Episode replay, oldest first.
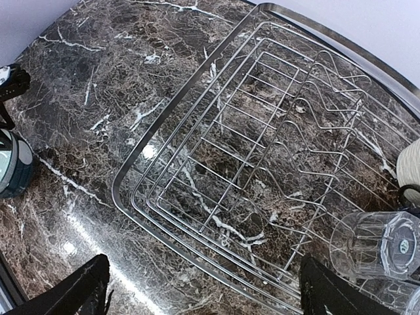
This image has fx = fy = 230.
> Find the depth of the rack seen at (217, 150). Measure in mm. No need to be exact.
303
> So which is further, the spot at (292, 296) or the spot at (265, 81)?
spot at (265, 81)
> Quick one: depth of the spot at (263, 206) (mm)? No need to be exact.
277
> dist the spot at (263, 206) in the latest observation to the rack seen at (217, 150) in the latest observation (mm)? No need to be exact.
96
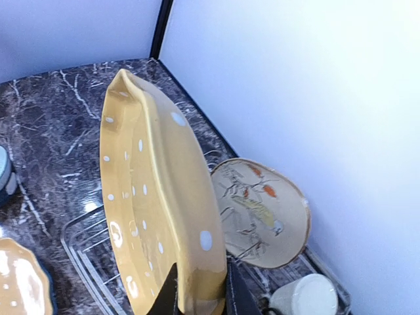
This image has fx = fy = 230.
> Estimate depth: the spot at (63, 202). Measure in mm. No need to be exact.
365
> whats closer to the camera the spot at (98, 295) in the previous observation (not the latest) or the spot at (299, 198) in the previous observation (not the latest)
spot at (98, 295) in the previous observation (not the latest)
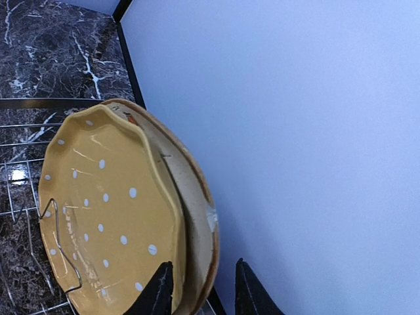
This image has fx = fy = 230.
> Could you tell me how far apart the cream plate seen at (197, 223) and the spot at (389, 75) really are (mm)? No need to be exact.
241
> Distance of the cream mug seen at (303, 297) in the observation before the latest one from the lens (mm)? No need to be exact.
283
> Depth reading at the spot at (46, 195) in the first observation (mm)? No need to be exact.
301
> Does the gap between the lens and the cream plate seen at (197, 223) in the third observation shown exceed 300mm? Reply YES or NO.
NO
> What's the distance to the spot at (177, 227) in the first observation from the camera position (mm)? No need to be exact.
276
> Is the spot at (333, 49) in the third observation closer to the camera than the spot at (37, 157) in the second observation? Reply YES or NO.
YES
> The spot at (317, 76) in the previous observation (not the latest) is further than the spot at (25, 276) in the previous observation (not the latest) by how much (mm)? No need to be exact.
137
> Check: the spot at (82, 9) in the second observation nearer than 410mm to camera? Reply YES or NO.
NO
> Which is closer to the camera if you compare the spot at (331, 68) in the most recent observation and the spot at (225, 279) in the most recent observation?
spot at (331, 68) in the most recent observation
